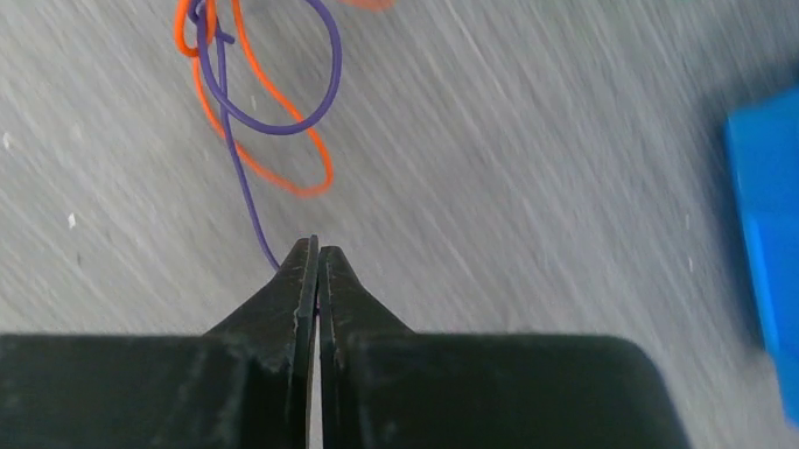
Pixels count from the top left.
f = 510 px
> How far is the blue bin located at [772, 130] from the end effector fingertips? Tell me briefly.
The blue bin sits 0.168 m from the gripper's fingertips.
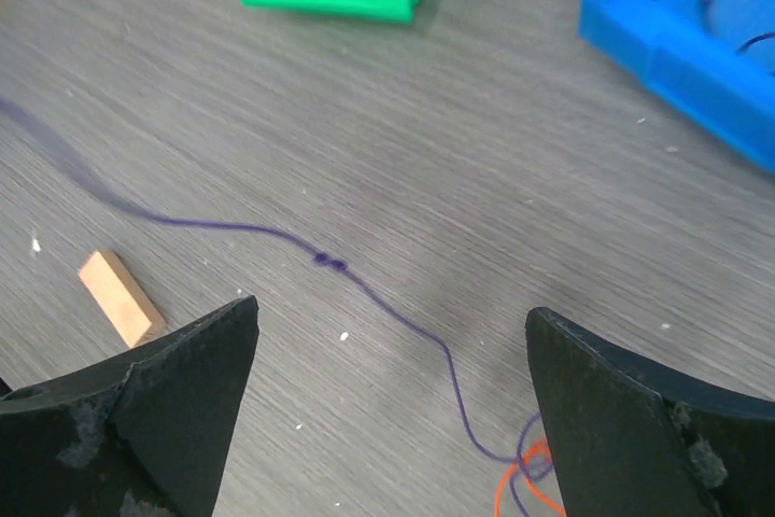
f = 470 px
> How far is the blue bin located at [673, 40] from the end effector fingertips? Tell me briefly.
The blue bin sits 0.166 m from the gripper's fingertips.
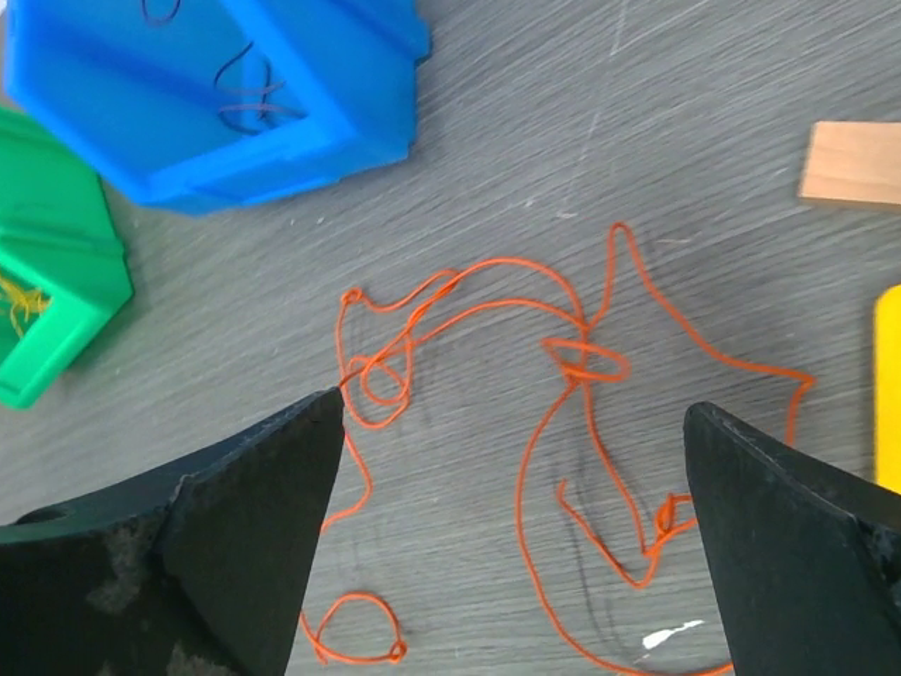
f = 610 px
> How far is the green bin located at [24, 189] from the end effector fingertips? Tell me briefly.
The green bin sits 0.391 m from the gripper's fingertips.
